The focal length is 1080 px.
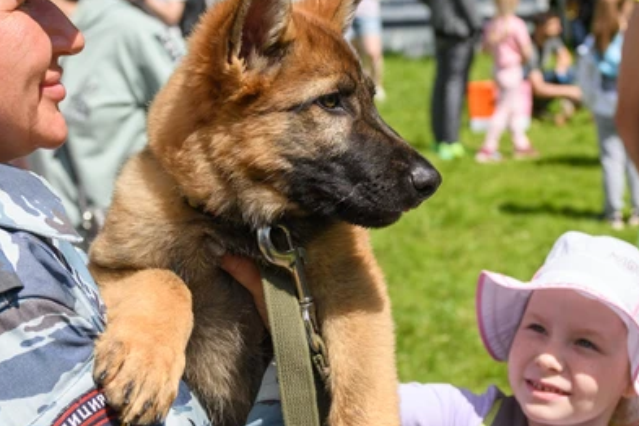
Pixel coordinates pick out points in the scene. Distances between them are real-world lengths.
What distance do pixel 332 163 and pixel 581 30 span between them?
13145 millimetres

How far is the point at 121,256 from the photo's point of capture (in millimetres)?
2213

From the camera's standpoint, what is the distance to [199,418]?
5.43 ft

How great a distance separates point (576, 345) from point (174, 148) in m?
0.96

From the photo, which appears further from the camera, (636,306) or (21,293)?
(636,306)

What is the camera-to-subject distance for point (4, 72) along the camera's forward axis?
1.56 metres

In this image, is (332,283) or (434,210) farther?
(434,210)

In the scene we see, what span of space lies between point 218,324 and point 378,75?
13969 millimetres

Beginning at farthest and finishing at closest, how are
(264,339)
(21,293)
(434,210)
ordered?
(434,210) → (264,339) → (21,293)

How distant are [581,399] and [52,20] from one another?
4.25 ft

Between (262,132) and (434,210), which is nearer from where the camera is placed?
(262,132)

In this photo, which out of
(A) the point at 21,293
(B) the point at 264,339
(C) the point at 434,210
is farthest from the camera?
(C) the point at 434,210

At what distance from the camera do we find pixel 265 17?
92.8 inches

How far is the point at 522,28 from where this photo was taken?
12765 mm

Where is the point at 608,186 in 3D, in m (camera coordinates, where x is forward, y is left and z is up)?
(9.03, -2.47, 0.24)

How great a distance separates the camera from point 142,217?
2271 millimetres

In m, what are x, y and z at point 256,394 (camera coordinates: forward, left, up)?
(2.11, 0.12, -0.35)

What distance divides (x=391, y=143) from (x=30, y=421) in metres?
1.26

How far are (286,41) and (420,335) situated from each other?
14.7 ft

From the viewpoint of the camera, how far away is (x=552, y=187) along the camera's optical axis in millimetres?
10647

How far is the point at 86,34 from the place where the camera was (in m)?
4.93

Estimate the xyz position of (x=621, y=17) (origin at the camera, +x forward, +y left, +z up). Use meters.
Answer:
(11.00, -3.13, 2.04)

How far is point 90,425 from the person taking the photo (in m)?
1.41
